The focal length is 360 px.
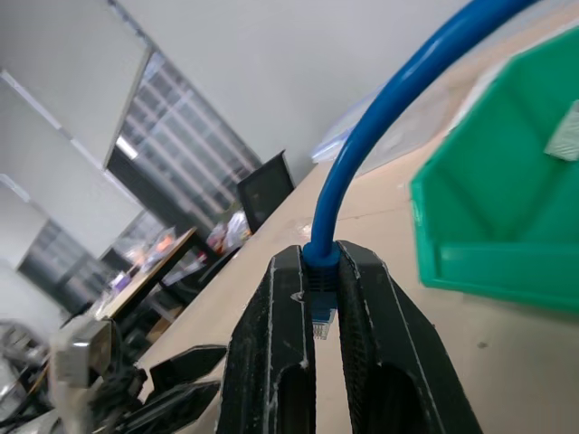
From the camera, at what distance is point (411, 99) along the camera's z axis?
0.212 ft

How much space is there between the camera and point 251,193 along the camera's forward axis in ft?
3.64

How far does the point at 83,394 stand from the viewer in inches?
9.79

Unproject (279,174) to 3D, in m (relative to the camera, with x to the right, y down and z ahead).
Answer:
(-0.017, -0.122, 1.002)

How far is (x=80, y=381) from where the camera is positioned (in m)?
0.24

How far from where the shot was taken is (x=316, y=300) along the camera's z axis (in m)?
0.09

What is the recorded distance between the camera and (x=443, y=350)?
0.06 m

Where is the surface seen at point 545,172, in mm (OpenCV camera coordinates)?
(175, -30, 237)

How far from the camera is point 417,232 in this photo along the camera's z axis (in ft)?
0.70

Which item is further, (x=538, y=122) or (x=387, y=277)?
(x=538, y=122)

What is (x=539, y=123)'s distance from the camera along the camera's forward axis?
9.63 inches

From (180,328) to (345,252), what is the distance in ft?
2.18

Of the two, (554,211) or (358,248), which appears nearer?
(358,248)

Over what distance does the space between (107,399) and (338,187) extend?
272 millimetres

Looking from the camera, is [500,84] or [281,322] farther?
[500,84]

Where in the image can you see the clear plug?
(323, 324)

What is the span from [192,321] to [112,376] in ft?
1.32

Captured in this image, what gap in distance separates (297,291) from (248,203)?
1074mm
